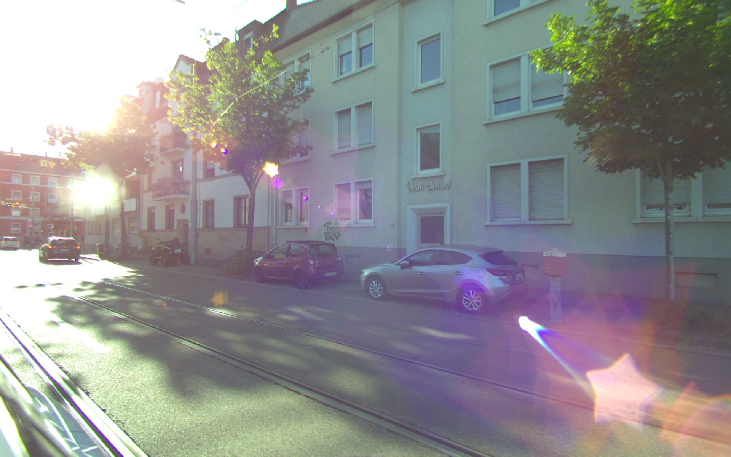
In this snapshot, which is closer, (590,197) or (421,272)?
(421,272)

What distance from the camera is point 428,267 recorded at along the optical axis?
901 cm

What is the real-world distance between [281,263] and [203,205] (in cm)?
1390

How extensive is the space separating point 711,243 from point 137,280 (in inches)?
669

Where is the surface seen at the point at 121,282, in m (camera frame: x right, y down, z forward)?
(-8.24, 1.87, 13.12)

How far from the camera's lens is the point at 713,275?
8.50m

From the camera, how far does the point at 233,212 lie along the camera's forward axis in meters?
21.7

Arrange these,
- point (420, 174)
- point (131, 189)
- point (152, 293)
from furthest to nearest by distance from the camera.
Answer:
point (131, 189) → point (420, 174) → point (152, 293)

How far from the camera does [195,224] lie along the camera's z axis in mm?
20917

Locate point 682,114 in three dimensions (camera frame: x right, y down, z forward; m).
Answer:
(5.13, -1.74, 6.04)

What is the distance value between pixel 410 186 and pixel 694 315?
904 centimetres

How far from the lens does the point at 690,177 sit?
7.22 m

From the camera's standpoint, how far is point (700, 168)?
6.61 metres

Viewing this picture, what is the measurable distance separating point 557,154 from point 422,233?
5.15m

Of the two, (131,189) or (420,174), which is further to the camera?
(131,189)

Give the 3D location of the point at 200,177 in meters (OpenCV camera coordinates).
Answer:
(-10.19, -3.11, 24.34)

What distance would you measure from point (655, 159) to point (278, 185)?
1548cm

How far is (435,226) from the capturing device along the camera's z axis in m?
13.6

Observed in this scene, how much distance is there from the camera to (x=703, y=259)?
851cm

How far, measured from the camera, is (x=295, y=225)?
710 inches

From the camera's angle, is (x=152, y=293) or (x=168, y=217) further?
(x=168, y=217)

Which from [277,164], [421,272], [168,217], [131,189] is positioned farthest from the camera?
[131,189]

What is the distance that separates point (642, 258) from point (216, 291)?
443 inches
